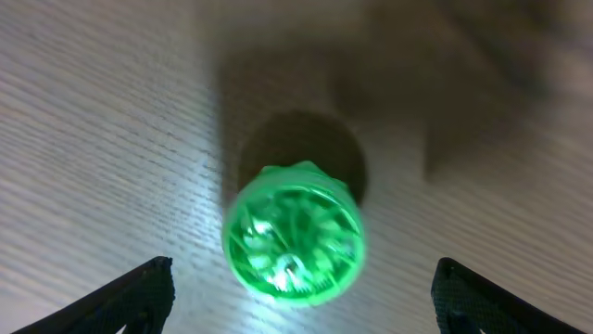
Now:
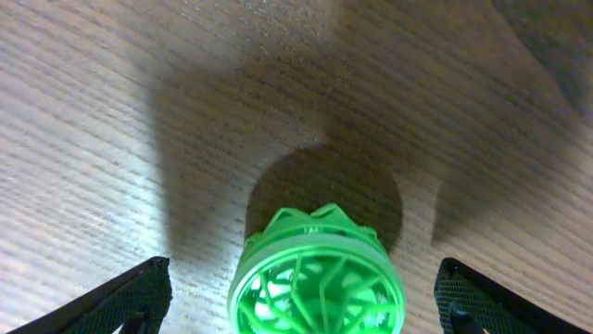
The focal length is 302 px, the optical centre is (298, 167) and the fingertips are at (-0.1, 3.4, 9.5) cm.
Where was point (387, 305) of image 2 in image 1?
[350, 235]
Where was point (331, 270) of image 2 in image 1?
[299, 202]
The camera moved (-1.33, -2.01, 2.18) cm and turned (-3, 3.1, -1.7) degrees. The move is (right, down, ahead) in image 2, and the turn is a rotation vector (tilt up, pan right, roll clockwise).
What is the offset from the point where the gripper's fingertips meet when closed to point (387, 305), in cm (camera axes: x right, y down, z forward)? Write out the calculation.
Same point in image 1: (350, 235)
Lens distortion: small
Without the rotation = (350, 235) rotated by (3, -3.1, 1.7) degrees = (331, 219)
Disparity in y = 219 - 305 = -86 px
Pixels from centre = 219 - 167 = 52 px
Depth = (focal length * move down - pixels from centre * move ahead) / disparity = (302 * (-2.01) - 52 * 2.18) / (-86) = (-607.02 - 113.36) / (-86) = -720.38 / (-86) = 8.4 cm
Right of the camera = (x - centre x) * depth / focal length = (387 - 298) * 8.4 / 302 = 2.5 cm
Down from the camera = (y - centre y) * depth / focal length = (305 - 167) * 8.4 / 302 = 3.8 cm
Offset = (right, down, depth) - fingertips = (2.5, 3.8, 8.4) - (-0.1, 3.4, 9.5) = (2.6, 0.4, -1.1) cm
Between the fingers? maybe
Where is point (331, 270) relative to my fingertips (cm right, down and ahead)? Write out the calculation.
Same point in image 1: (299, 202)
Lens distortion: small
Without the rotation = (299, 202) rotated by (3, -3.1, 1.7) degrees = (282, 186)
Disparity in y = 186 - 270 = -84 px
Pixels from centre = 186 - 167 = 19 px
Depth = (focal length * move down - pixels from centre * move ahead) / disparity = (302 * (-2.01) - 19 * 2.18) / (-84) = (-607.02 - 41.42) / (-84) = -648.44 / (-84) = 7.7 cm
Right of the camera = (x - centre x) * depth / focal length = (331 - 298) * 7.7 / 302 = 0.8 cm
Down from the camera = (y - centre y) * depth / focal length = (270 - 167) * 7.7 / 302 = 2.6 cm
Offset = (right, down, depth) - fingertips = (0.8, 2.6, 7.7) - (-0.1, 3.4, 9.5) = (0.9, -0.8, -1.8) cm
Between the fingers? maybe
